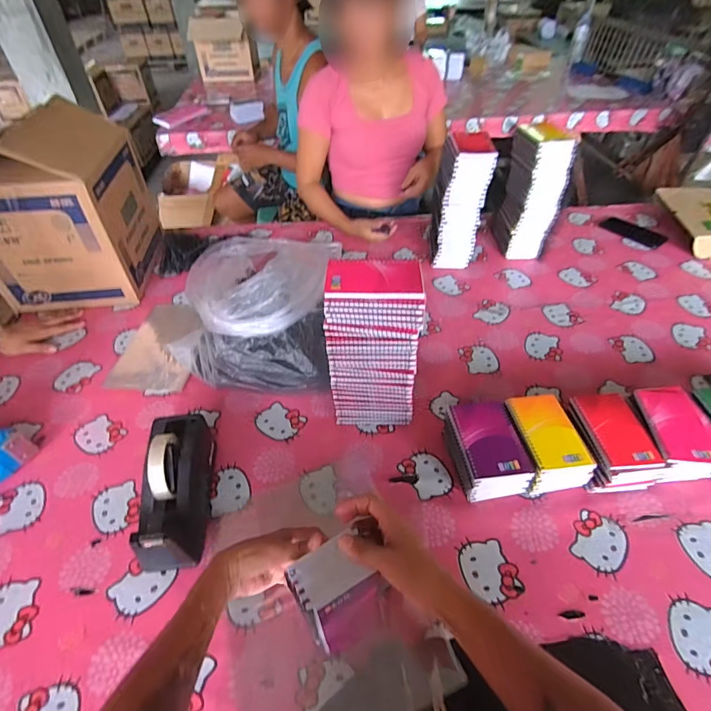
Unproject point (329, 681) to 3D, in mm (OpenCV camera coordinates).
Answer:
(-31, 387, 491)

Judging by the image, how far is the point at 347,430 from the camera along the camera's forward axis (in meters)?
0.74

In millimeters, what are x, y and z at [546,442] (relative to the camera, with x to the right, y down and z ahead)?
(288, 131, 626)

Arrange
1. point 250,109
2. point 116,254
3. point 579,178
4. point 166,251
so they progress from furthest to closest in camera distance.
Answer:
point 579,178 > point 250,109 > point 166,251 > point 116,254

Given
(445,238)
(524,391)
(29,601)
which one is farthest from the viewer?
(445,238)

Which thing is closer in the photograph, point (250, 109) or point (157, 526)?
point (157, 526)

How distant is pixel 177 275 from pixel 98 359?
1.020 ft

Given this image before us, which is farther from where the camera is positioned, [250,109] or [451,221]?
[250,109]

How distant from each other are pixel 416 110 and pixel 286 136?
2.340 feet

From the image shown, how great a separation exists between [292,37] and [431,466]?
155.5 centimetres

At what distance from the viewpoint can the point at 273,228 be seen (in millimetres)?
1251

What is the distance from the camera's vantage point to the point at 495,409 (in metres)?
0.67

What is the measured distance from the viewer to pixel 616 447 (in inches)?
24.50

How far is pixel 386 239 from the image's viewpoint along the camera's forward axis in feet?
3.77

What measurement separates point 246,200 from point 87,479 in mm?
1616

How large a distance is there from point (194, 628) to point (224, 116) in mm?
2480

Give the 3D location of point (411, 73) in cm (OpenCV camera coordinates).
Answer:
(15.3, -77.4, 113.5)

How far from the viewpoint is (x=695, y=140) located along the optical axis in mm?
1941

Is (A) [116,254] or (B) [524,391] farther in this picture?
(A) [116,254]

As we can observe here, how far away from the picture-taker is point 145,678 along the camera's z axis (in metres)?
0.36

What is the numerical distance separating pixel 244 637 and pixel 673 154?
2619mm

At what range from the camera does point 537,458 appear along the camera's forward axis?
61.0 centimetres

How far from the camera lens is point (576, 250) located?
1.17 meters
